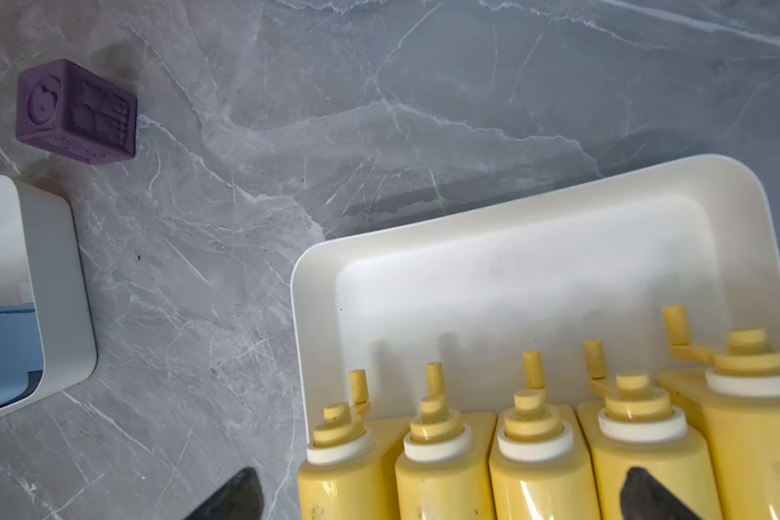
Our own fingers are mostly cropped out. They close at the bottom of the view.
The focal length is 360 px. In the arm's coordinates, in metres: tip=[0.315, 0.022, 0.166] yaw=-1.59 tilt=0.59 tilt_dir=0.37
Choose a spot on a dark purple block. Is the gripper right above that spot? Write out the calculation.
Dark purple block: at (77, 121)
Where the gripper would land: (500, 381)
Gap right in the picture: about -0.342 m
Gap up in the picture: about 0.186 m
Picture right, in the arm's axes = (cos(yaw), sin(yaw)) = (cos(-1.59), sin(-1.59)) = (-0.019, -1.000)
Picture up, in the arm's axes = (-sin(yaw), cos(yaw)) = (1.000, -0.019)
Move = gap right * picture right + gap up * picture up = -0.342 * (-0.019, -1.000) + 0.186 * (1.000, -0.019) = (0.192, 0.338) m
Target = tip + move = (0.315, 0.022) + (0.192, 0.338) = (0.507, 0.360) m
Distance to move = sqrt(0.192^2 + 0.338^2) = 0.389 m
Lined up (within 0.02 m)? 0.389 >= 0.02, so no
